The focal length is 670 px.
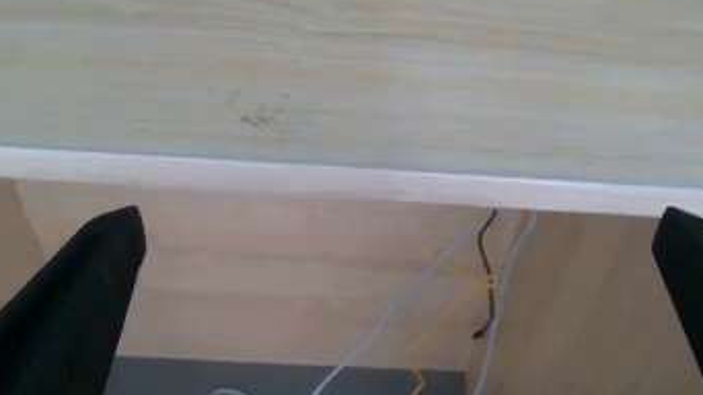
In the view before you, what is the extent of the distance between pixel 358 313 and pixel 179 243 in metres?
0.314

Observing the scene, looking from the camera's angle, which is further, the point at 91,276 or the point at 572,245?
the point at 572,245

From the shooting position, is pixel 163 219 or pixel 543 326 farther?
pixel 163 219

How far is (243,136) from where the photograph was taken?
281 millimetres

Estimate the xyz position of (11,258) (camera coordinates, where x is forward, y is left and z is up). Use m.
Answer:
(0.890, 0.449, -0.081)

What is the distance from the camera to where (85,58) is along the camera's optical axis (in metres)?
0.317

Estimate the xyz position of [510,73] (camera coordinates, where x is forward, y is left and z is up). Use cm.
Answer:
(33.8, -7.8, 6.0)

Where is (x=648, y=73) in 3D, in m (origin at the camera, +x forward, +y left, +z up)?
(0.350, -0.151, 0.063)

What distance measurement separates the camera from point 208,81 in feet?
1.017

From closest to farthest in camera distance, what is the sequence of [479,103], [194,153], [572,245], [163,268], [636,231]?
[194,153] → [479,103] → [636,231] → [572,245] → [163,268]

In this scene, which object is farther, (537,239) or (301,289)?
(301,289)

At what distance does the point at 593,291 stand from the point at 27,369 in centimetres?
69.2

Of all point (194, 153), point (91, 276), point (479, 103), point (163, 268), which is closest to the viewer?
point (91, 276)

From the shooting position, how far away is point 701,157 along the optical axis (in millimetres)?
298

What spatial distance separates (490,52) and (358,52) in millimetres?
68

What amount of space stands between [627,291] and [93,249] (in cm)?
60.4

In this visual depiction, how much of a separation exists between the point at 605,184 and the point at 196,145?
0.167 m

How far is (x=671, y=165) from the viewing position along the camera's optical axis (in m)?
0.292

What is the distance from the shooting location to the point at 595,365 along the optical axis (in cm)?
69.0

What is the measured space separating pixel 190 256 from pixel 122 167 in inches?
30.41

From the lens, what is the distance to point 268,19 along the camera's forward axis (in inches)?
14.08

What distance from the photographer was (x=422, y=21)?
1.211 ft

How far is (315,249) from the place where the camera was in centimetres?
100.4
